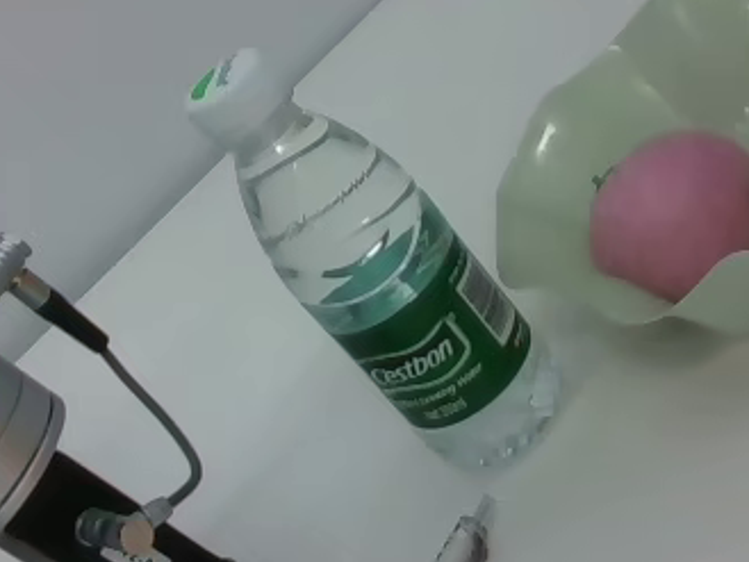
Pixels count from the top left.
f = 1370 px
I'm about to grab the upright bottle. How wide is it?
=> 2.4 inches
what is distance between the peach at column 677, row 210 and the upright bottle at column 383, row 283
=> 4.1 inches
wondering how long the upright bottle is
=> 7.1 inches
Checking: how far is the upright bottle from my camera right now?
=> 18.6 inches
